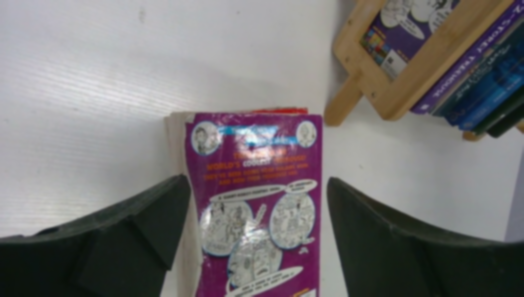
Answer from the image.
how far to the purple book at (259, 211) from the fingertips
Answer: 67 mm
